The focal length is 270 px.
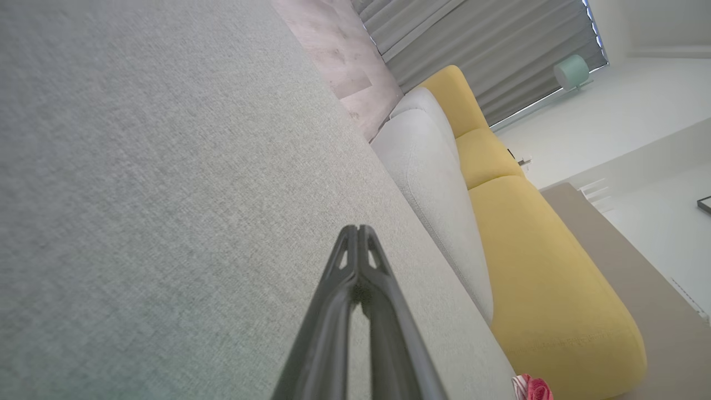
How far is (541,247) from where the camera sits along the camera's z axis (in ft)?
3.249

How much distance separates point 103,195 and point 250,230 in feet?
0.223

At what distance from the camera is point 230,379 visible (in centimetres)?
12.1

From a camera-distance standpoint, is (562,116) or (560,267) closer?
(560,267)

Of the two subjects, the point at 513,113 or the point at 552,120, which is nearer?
the point at 552,120

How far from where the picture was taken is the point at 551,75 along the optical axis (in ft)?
9.851

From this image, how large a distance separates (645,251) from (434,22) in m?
2.940

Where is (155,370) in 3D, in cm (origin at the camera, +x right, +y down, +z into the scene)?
(-7.8, 6.2, 10.2)

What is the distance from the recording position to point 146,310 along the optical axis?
10.8 centimetres

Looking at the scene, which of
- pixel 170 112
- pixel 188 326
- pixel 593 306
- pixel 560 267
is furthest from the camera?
pixel 560 267

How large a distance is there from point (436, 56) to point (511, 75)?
2.946 ft

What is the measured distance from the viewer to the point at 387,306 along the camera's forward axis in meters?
0.068

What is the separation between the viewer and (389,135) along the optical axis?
110.2cm

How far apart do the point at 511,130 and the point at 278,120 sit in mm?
3328

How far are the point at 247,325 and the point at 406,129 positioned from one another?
106.9cm

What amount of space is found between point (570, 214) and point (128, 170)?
1871 millimetres

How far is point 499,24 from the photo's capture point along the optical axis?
2895mm

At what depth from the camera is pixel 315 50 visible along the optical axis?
4.861 feet

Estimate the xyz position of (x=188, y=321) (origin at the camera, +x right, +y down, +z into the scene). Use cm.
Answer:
(-7.3, 4.8, 11.7)

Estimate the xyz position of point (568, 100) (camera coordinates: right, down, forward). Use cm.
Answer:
(217.2, -112.7, 268.2)

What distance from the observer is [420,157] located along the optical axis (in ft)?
2.668

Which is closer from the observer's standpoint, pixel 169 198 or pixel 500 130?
pixel 169 198

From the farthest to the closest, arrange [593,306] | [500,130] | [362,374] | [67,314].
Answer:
[500,130]
[593,306]
[362,374]
[67,314]
